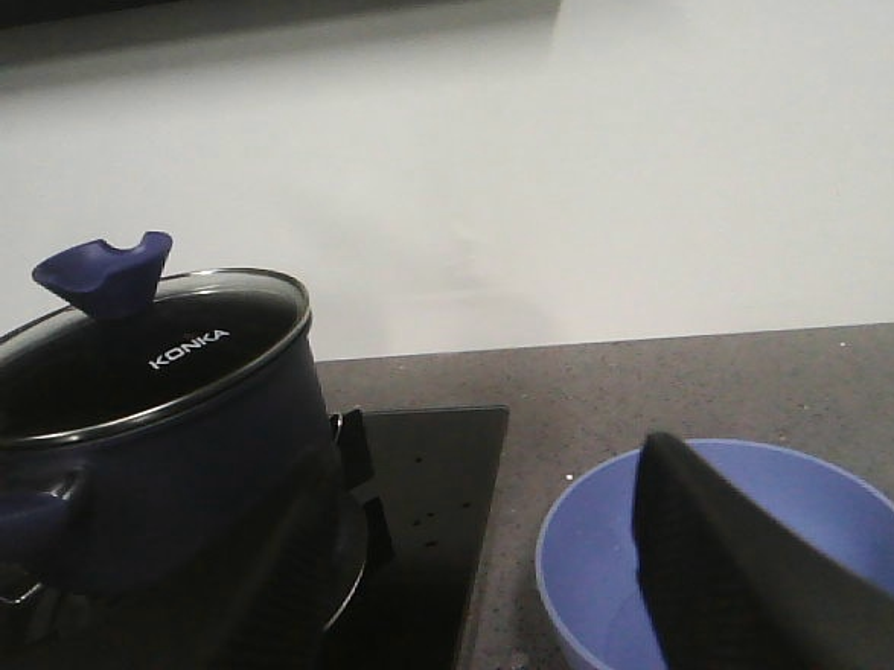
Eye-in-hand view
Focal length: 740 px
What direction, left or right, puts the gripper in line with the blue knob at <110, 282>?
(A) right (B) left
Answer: (B)
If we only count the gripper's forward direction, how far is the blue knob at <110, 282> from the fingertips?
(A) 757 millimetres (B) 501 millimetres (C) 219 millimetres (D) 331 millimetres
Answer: (C)
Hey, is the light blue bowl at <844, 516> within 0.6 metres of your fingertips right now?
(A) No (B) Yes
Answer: (B)
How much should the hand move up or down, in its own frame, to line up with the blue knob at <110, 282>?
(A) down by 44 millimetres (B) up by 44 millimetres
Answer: (A)
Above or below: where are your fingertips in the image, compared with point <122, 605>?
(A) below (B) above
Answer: (B)
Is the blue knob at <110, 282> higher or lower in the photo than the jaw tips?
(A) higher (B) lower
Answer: (A)
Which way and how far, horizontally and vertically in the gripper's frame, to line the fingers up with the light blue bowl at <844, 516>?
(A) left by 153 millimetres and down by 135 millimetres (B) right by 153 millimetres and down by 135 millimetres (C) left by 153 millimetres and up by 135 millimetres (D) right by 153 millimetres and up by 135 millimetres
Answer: (B)
